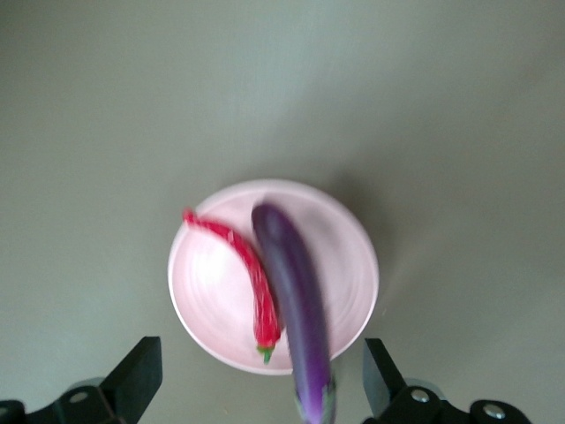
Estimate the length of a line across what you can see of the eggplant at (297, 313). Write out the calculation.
True size ≈ 4.0 cm
Opposite edges: (282, 317), (323, 307)
Size in the image = √((323 - 282)² + (317 - 307)²) = 42 px
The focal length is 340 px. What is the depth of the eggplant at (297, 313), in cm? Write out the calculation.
Distance = focal length × true size / size in the image = 340 × 4.0 / 42 = 32.4 cm
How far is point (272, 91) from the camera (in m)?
0.301
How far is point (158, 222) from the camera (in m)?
0.341
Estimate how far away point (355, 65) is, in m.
0.291
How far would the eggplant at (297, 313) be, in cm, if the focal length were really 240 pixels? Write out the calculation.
Distance = focal length × true size / size in the image = 240 × 4.0 / 42 = 22.9 cm
